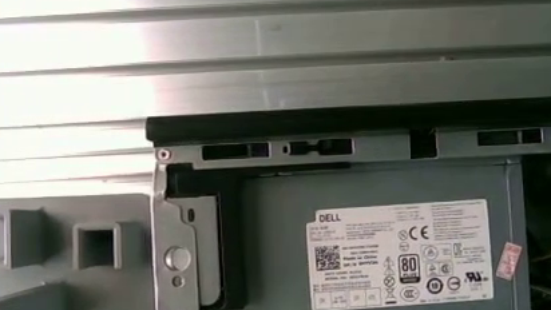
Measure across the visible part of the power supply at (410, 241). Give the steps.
Physical size ≈ 13.7 cm
Edges: (197, 256), (525, 233)
Apparent size = √((525 − 197)² + (256 − 233)²) = 329 px
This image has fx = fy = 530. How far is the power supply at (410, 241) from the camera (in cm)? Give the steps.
Distance from the camera = focal length × physical size ÷ apparent size = 530 × 13.7 ÷ 329 = 22.1 cm
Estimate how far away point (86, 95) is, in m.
0.380
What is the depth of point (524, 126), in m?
0.216
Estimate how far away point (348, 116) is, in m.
0.212
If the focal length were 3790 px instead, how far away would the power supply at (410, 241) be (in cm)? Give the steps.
Distance from the camera = focal length × physical size ÷ apparent size = 3790 × 13.7 ÷ 329 = 157.8 cm
